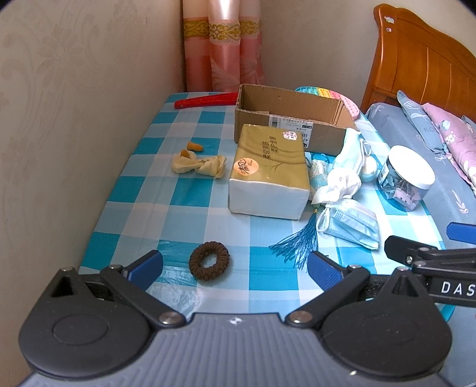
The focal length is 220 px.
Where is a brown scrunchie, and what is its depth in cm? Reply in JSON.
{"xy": [202, 273], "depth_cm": 21.8}
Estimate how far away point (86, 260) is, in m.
0.232
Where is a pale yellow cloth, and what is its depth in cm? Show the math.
Position in the image: (207, 165)
Opposite edges: (172, 160), (225, 166)
Size in the image = √((225 - 172)² + (166 - 160)²) = 53 px
Real size ≈ 7.9 cm
Depth = focal length · real size / size in the image = 220 · 7.9 / 53 = 32.8 cm
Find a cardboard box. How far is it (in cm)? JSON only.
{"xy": [318, 112], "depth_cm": 44.1}
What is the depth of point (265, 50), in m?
0.976
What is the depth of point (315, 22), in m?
0.817
